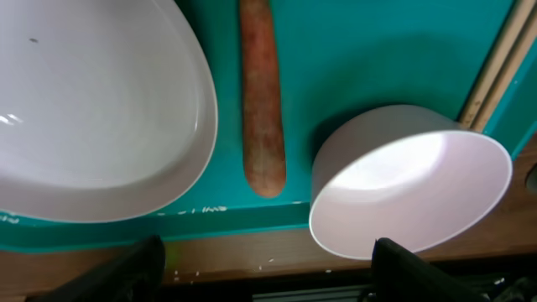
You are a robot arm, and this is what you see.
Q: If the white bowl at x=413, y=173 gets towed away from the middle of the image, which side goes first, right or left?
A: right
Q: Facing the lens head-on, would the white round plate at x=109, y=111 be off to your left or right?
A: right
